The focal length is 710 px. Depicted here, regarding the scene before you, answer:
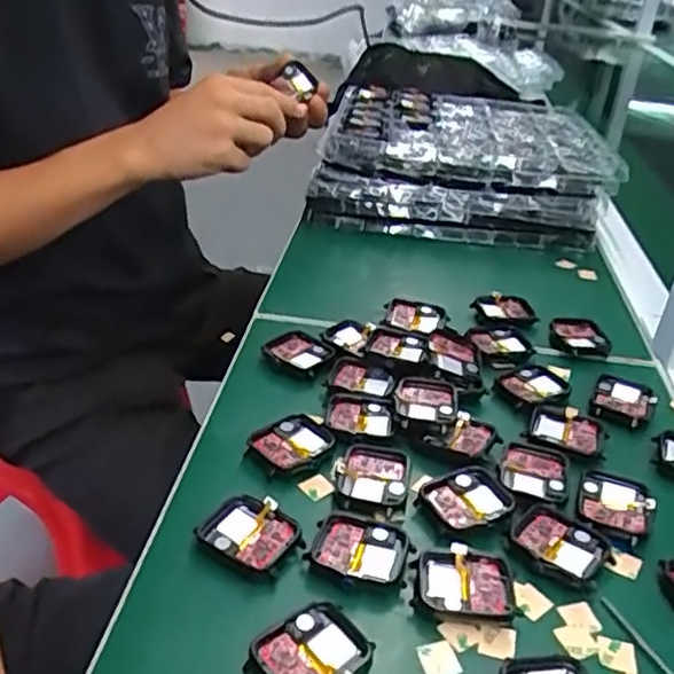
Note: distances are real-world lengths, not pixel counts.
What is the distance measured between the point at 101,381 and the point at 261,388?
1.140ft

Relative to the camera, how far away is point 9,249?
2.051ft

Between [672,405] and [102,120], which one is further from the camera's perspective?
[102,120]

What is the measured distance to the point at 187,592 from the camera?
32.3 cm

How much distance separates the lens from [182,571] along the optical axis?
1.083 ft

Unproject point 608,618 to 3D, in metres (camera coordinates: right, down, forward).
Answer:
(0.123, 0.128, 0.322)

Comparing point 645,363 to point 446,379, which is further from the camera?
point 645,363

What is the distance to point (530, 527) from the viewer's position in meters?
0.35

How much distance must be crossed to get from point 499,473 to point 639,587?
0.09 metres

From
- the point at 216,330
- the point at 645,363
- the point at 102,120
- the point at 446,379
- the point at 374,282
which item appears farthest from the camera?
the point at 216,330

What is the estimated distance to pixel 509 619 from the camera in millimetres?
314

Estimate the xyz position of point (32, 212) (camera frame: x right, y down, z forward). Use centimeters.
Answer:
(-26.6, -10.9, 62.0)

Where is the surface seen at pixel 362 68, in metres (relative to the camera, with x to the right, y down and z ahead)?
(0.039, -0.407, 1.073)

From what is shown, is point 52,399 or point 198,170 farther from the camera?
point 52,399

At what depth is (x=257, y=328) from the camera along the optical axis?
1.695ft

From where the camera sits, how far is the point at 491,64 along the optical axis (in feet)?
3.56

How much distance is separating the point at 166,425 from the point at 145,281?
15.9 centimetres

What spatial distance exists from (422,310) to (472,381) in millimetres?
88

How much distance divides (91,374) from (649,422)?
0.54 meters

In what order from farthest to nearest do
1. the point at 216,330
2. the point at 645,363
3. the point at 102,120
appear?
1. the point at 216,330
2. the point at 102,120
3. the point at 645,363

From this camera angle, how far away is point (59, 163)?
609 millimetres

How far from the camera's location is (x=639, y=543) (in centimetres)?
35.5

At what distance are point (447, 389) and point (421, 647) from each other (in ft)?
0.56
